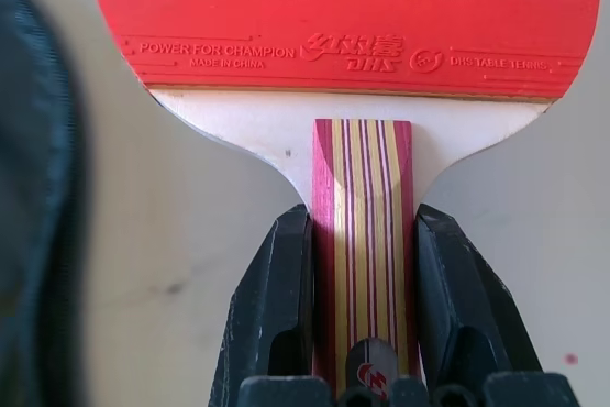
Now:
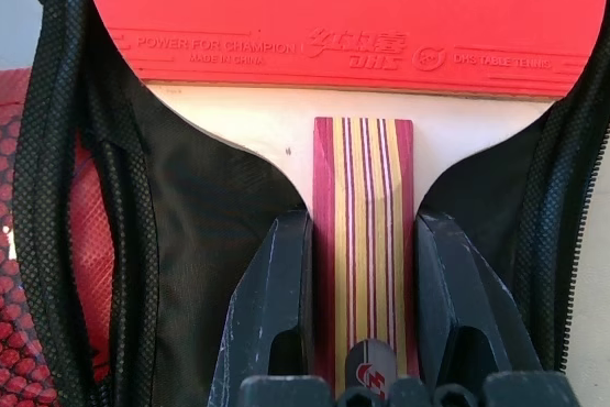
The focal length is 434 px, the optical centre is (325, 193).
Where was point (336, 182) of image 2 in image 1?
moved
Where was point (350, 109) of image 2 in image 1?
moved
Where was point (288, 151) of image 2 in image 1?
moved
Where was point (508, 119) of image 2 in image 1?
moved
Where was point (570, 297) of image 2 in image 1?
[87, 406]
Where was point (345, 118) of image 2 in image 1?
moved
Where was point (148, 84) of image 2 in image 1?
moved
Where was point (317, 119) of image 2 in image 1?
moved
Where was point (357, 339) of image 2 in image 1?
moved
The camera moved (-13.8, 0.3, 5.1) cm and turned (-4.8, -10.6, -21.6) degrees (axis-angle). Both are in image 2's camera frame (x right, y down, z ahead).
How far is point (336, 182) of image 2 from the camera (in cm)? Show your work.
Match in image 1: it moved, so can't triangulate
Estimated depth: about 10.2 cm
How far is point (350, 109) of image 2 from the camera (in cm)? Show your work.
Match in image 1: it moved, so can't triangulate
Estimated depth: about 11.0 cm
